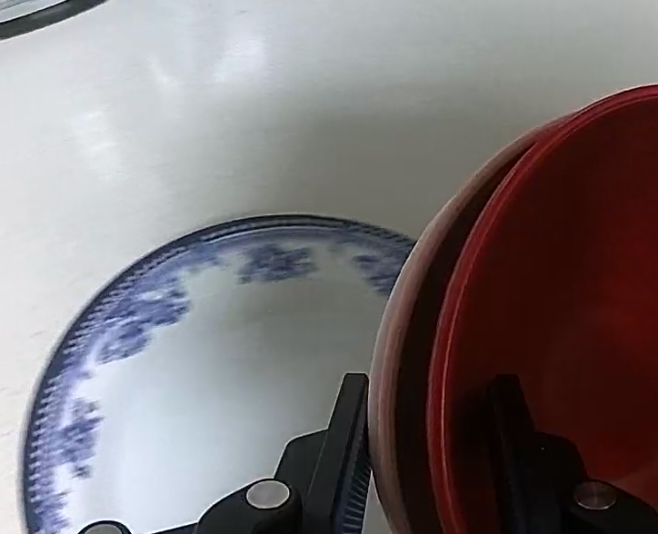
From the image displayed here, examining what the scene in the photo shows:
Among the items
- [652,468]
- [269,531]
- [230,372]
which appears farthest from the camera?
[230,372]

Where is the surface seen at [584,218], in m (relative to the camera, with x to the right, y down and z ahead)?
(0.063, -0.012, 0.127)

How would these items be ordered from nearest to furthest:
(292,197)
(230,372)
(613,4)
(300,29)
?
1. (230,372)
2. (292,197)
3. (300,29)
4. (613,4)

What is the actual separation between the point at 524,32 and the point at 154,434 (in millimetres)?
302

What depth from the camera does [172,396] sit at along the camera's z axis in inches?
8.33

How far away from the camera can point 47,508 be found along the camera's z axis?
177 millimetres

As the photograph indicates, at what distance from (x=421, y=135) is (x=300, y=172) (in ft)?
0.212

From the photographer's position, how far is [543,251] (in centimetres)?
12.8

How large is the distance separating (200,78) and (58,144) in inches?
3.27

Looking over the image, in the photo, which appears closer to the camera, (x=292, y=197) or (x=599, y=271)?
(x=599, y=271)

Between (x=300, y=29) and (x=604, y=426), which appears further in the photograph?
(x=300, y=29)

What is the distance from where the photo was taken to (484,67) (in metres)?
0.294

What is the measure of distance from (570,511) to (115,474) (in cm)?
17.5

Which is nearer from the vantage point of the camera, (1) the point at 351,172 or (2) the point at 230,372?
(2) the point at 230,372

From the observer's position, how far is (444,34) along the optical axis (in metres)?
0.302

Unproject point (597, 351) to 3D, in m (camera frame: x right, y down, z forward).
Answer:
(0.074, 0.024, 0.141)

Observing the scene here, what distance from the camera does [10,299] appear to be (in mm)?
231

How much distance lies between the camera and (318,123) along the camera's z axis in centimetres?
27.3

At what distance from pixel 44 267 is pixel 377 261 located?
155 millimetres

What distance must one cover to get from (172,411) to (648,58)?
0.354m

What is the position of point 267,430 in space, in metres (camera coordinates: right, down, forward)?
(-0.026, 0.065, 0.215)

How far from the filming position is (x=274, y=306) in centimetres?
22.1

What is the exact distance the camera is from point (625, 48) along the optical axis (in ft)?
1.028
